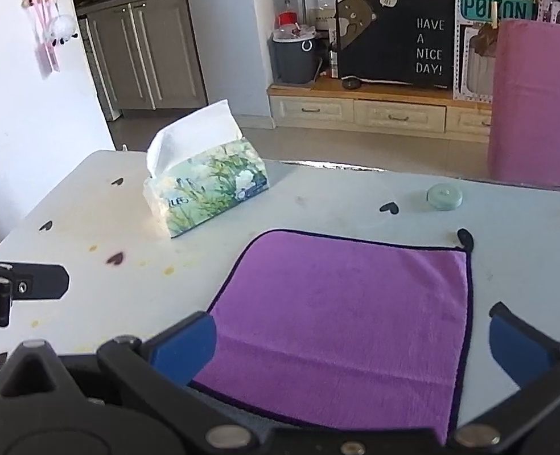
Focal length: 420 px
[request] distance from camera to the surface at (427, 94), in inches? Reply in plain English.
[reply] The camera sees the surface at (427, 94) at a depth of 78.1in.
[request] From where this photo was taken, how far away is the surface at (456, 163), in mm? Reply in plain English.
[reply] Seen from the camera, the surface at (456, 163) lies at a depth of 1887mm.
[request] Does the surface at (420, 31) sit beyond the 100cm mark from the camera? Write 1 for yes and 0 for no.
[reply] 1
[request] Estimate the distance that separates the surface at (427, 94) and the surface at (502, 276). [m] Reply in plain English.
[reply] The Euclidean distance from the surface at (427, 94) to the surface at (502, 276) measures 1.763m.
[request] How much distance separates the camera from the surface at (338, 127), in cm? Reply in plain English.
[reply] Along the camera's viewing axis, the surface at (338, 127) is 227.5cm out.
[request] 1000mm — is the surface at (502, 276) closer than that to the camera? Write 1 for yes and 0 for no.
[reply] 1
